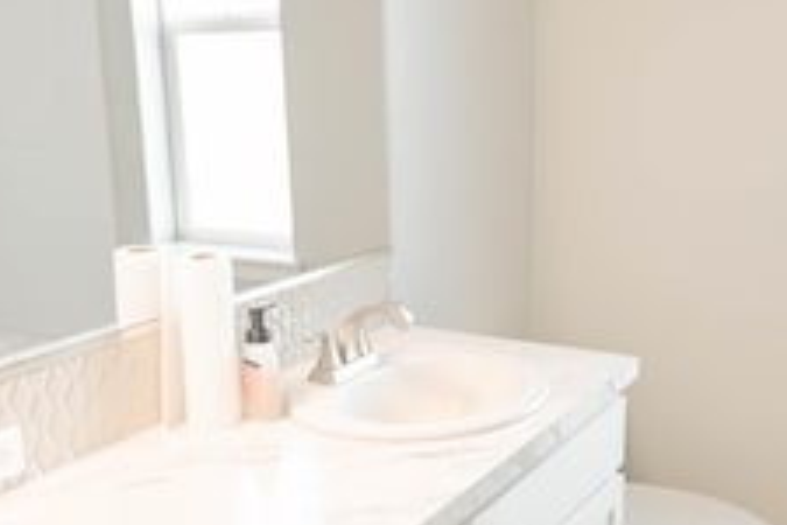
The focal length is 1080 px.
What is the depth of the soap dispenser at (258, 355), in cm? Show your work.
Opposite edges: (257, 305), (264, 420)
Actual size ≈ 19.6 cm
Apparent size = sqrt((264 - 257)^2 + (420 - 305)^2) = 115 px
Depth = focal length * actual size / apparent size = 1080 * 19.6 / 115 = 184.1 cm
